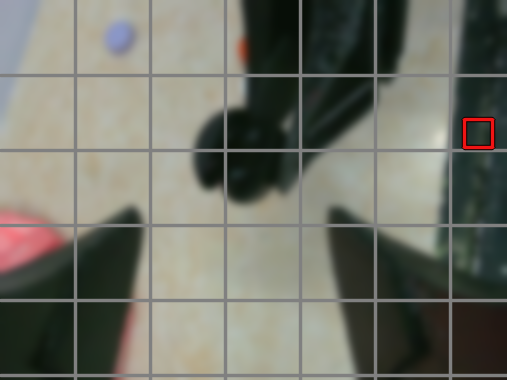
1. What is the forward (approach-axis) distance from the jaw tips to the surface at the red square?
~16.8 centimetres
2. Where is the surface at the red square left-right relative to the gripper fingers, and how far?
right by 23.2 centimetres
